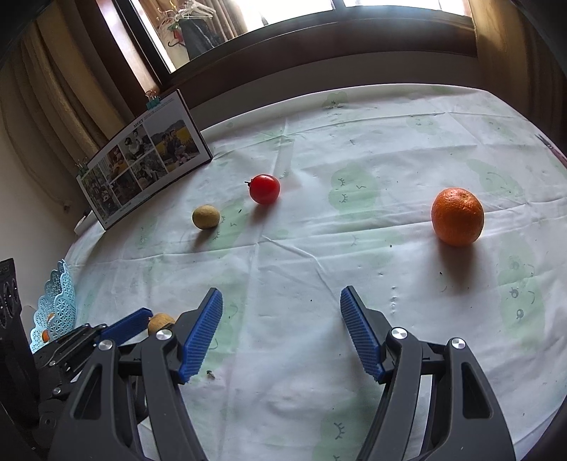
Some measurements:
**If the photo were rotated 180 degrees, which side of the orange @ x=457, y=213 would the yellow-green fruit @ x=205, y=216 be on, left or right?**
right

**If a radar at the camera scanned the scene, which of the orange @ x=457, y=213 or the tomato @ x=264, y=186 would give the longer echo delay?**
the tomato

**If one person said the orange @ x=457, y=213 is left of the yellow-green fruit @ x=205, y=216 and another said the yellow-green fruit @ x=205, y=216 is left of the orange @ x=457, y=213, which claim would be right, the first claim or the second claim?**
the second claim

